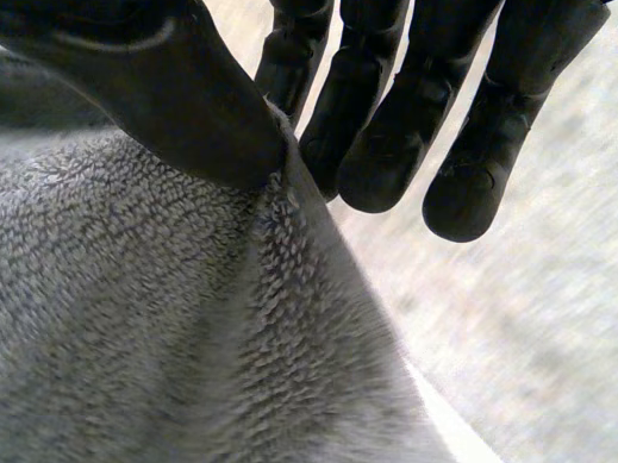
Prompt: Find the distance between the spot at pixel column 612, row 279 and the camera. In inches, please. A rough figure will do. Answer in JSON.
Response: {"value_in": 22}

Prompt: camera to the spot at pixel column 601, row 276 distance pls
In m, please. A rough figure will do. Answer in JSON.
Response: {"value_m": 0.57}

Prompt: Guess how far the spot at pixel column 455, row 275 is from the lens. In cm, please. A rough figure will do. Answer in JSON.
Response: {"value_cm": 66}

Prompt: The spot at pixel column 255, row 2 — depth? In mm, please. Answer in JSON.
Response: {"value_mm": 779}

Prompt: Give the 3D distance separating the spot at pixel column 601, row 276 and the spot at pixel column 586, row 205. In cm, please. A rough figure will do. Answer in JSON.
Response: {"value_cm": 9}

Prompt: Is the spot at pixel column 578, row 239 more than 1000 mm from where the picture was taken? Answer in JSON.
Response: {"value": false}

